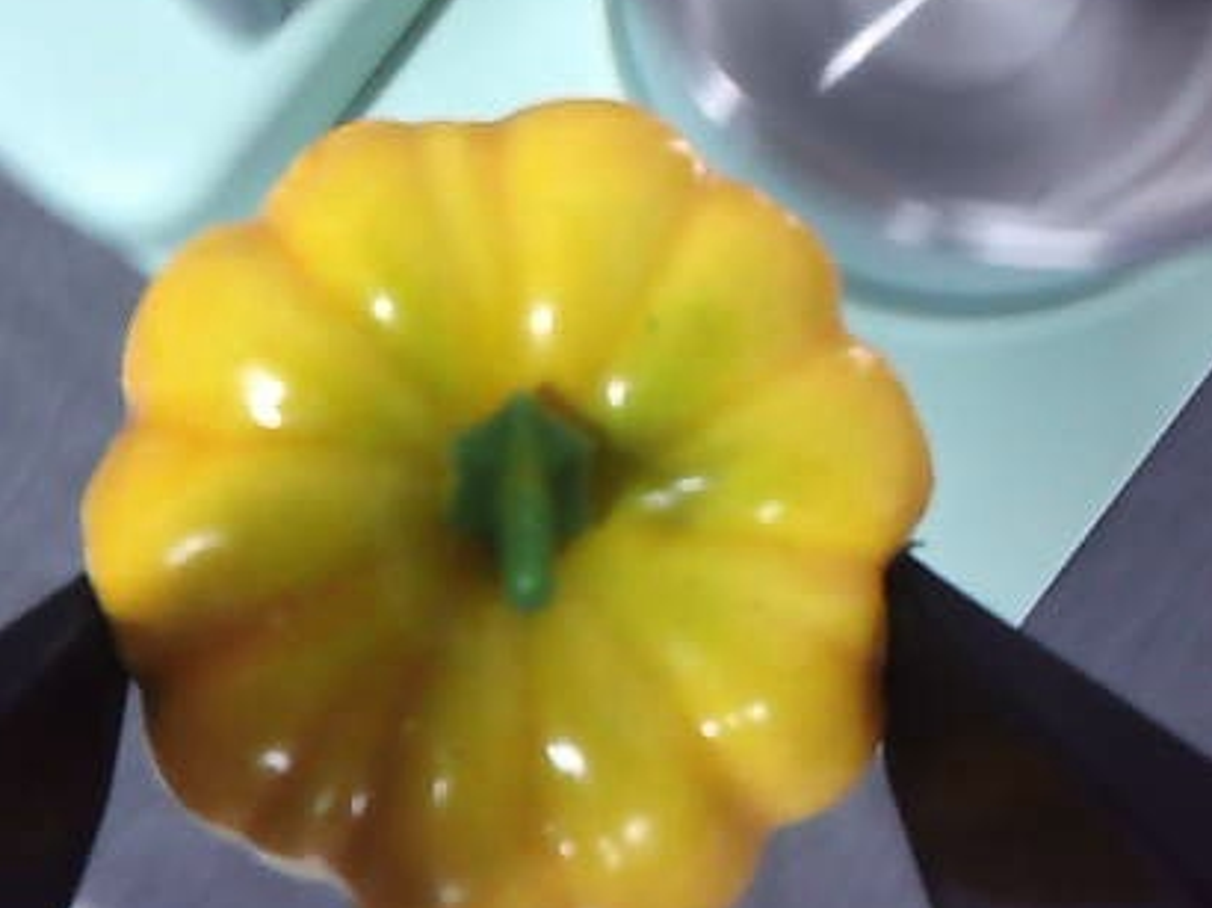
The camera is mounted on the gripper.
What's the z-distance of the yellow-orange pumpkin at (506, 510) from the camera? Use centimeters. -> 9.9 cm.
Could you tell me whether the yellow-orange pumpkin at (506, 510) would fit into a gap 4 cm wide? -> No.
